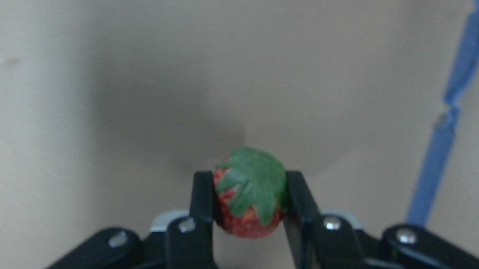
Width-wise, the strawberry @ 250,178 comes in at 1 inch.
The strawberry @ 250,178 lies at roughly 5 inches from the camera.
